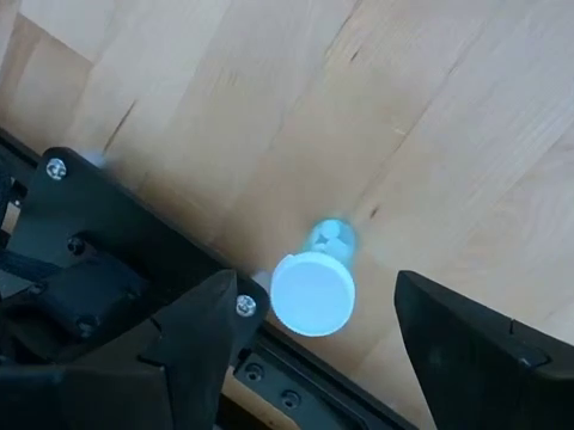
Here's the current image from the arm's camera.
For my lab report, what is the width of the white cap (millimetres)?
27 millimeters
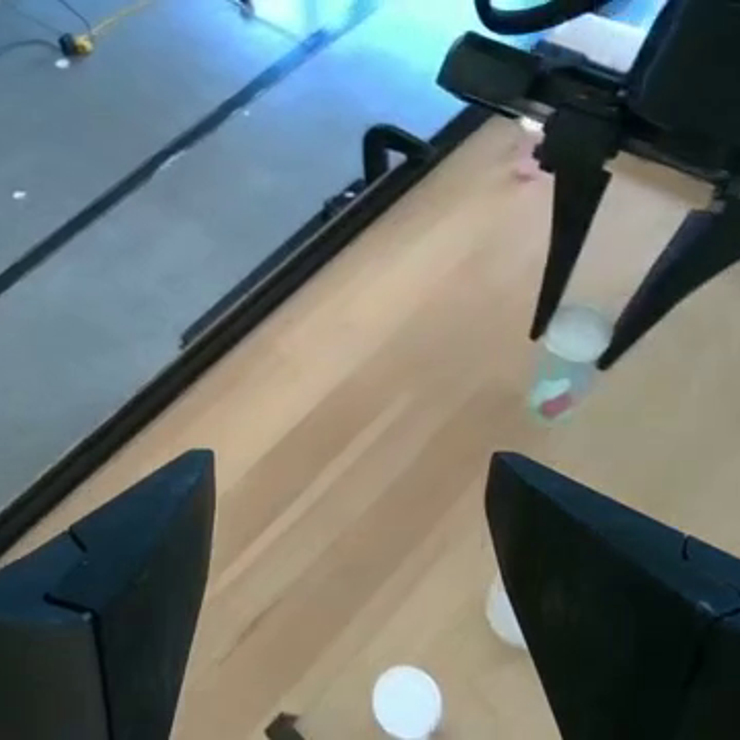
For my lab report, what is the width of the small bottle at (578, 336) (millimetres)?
25 millimeters
